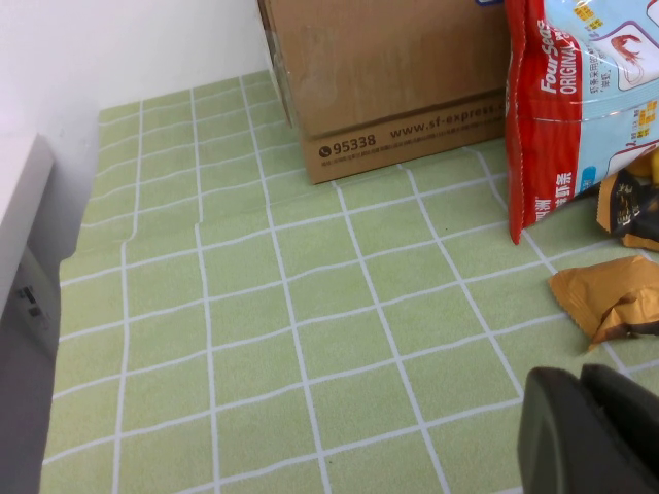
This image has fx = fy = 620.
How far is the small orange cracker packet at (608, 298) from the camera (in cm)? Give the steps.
Physical span ≈ 3.7 cm
Edges: (601, 263), (616, 338)
Apparent span = √((616 - 601)² + (338 - 263)²) = 76 px
Depth = focal length · physical span / apparent span = 620 · 3.7 / 76 = 30.2 cm
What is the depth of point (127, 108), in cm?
60.6
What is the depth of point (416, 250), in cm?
37.8
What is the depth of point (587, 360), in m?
0.299
